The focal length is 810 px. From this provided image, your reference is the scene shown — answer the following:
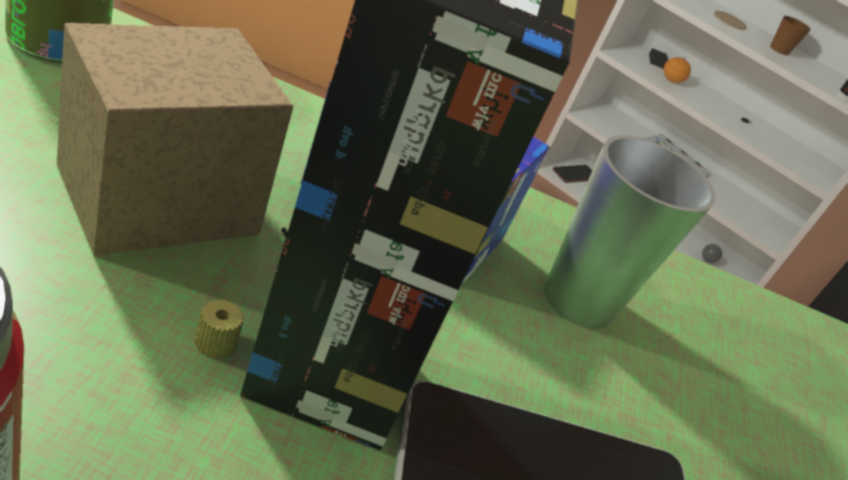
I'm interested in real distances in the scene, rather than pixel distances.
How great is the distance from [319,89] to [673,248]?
206.8 centimetres

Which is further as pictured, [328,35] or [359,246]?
[328,35]

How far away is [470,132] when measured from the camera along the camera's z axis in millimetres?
283

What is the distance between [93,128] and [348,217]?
0.160m

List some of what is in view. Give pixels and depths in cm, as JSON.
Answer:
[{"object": "gear", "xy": [218, 329], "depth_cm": 38.7}]

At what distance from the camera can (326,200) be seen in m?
0.312

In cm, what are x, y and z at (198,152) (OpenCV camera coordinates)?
(-11.5, -4.5, 41.3)

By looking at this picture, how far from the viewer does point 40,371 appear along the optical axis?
363mm

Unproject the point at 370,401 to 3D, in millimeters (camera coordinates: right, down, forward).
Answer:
(-24, 74, 371)

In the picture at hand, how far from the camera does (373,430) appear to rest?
0.382 meters

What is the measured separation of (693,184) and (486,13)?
10.38 inches

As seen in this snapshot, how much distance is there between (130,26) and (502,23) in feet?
0.818

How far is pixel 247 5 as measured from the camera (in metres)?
2.357

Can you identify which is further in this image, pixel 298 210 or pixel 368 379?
pixel 368 379

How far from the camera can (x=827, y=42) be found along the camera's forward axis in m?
2.076

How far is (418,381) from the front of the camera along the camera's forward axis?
422 millimetres

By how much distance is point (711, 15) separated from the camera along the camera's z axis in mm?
2100

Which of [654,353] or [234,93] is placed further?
[654,353]
